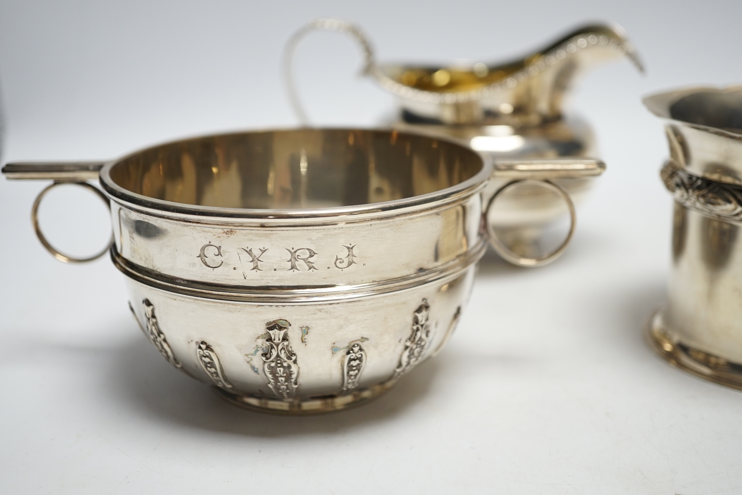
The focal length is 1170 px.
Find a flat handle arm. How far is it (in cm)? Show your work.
Pixel: (547, 168)
Edges: (493, 170), (605, 167)
Size in the image = √((605 - 493)² + (170 - 167)²) = 112 px
Real size ≈ 3.4 cm
Distance from the camera = focal length × real size / size in the image = 1170 × 3.4 / 112 = 35.5 cm
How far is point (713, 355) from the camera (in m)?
0.382
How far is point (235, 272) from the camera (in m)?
0.315
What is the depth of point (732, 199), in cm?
35.9
